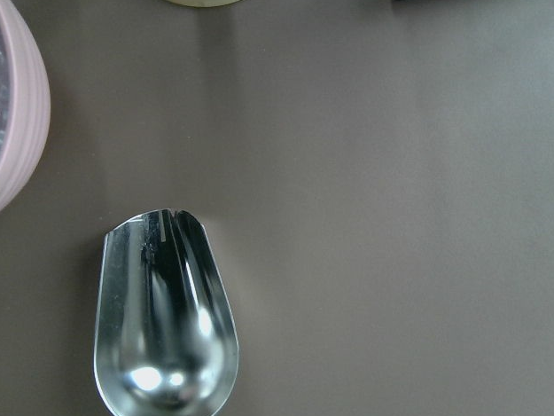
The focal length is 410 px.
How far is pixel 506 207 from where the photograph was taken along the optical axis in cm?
30.0

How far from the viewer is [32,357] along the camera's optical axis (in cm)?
31.4

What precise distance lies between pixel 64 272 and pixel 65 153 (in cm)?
8.9

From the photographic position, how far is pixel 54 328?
0.312m

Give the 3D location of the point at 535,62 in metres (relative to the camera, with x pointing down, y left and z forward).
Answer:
(-0.105, -0.187, 0.292)

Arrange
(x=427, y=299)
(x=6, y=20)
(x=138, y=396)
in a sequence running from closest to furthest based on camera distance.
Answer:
1. (x=6, y=20)
2. (x=138, y=396)
3. (x=427, y=299)

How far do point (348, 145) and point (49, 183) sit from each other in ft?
0.729

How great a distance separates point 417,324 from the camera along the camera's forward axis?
1.009 feet

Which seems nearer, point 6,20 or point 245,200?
point 6,20

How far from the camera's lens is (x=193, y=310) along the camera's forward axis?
0.289m

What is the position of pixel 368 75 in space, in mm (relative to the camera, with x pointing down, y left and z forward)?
(-95, -66, 295)

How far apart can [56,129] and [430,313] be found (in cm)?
30.8

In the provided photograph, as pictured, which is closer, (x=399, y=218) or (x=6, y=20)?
(x=6, y=20)

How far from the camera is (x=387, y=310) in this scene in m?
0.307

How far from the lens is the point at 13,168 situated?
22.1cm

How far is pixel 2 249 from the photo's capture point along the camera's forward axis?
0.308m

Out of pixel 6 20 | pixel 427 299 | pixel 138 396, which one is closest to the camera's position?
pixel 6 20

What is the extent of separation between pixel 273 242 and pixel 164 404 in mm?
134

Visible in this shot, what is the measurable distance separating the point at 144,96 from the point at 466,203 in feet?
0.815

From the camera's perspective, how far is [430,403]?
12.28 inches

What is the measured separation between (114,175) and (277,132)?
0.124 m

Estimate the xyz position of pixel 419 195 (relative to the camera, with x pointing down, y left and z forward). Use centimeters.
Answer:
(-0.9, -10.5, 30.1)
